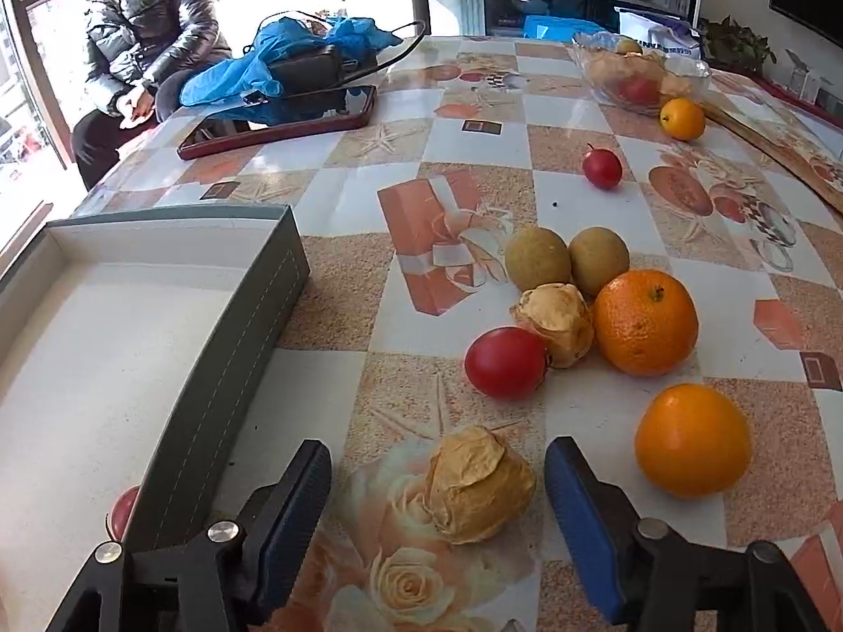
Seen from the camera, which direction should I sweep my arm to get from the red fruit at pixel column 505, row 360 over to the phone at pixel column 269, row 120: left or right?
left
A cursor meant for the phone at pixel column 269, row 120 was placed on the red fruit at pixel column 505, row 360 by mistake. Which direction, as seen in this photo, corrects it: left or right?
left
